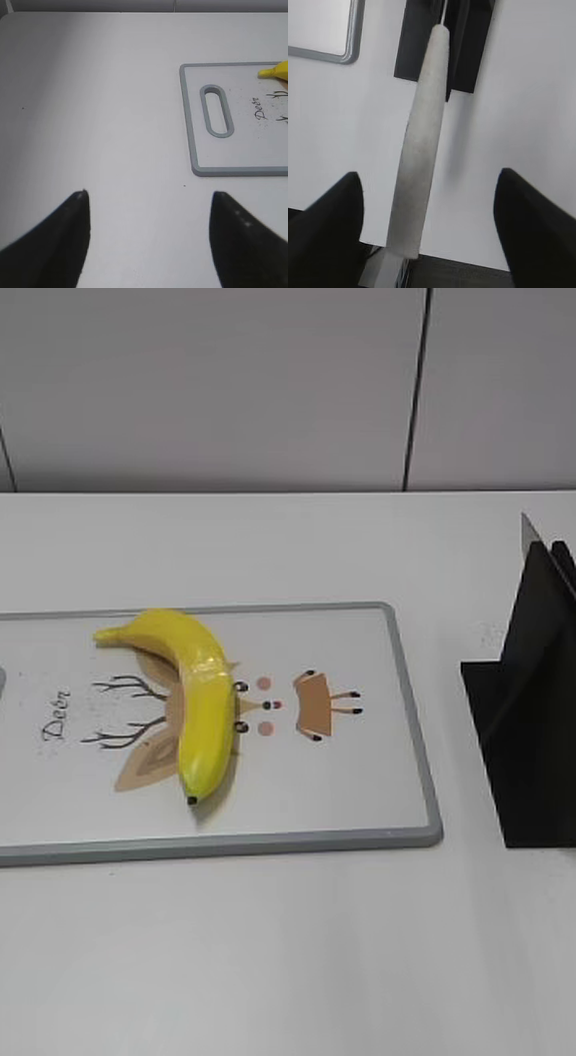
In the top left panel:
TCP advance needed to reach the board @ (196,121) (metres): 0.319
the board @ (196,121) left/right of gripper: right
